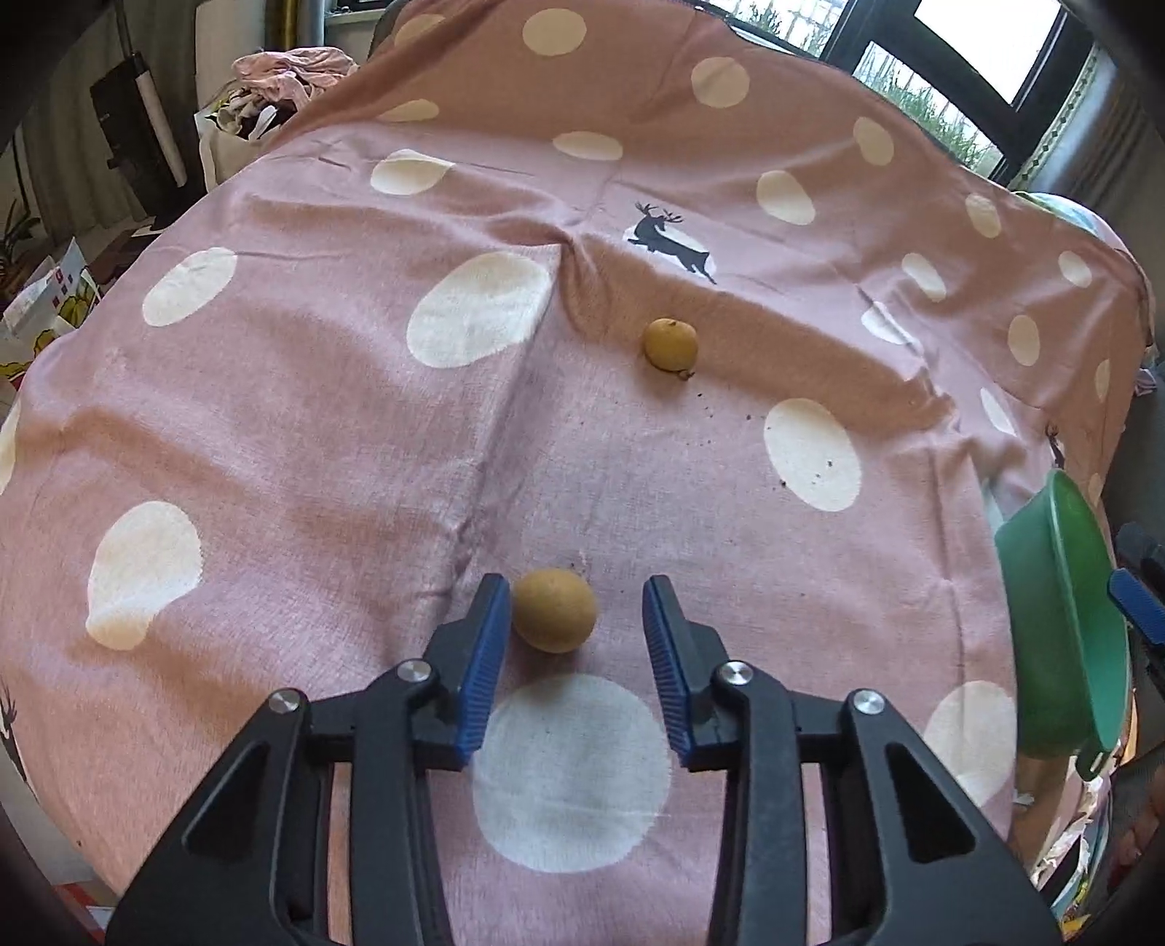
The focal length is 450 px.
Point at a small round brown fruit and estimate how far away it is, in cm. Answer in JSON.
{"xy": [555, 612], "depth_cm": 12.4}
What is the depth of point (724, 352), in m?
0.217
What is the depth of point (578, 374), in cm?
19.5
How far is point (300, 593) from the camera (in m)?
0.114
